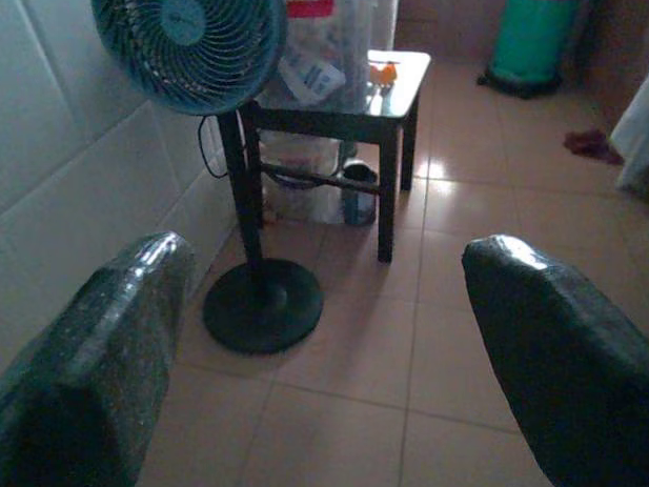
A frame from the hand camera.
Which of these two is further from the camera: point column 185, row 84, point column 291, row 204?
Looks like point column 291, row 204.

Point column 58, row 98 or point column 307, row 442, which one's closer?
Point column 58, row 98 is in front.

Point column 106, row 307 is how far from point column 373, row 187 (cm)?
The distance is about 90.6 cm.

What's the distance between point column 291, row 204 and point column 80, row 324 (cm)?
Best guess: 111.2 cm.

What's the depth to point column 373, row 187 (cm)?
I'd say 95.0 cm.

How far from point column 307, row 442 is point column 185, row 84 (cm)?
They're about 65.0 cm apart.

Give me the depth of point column 106, row 307. Measure in cm.
Roughly 6.6 cm from the viewpoint.

From the camera, how far is point column 80, row 324 (cm)?
It's 6.3 cm away.

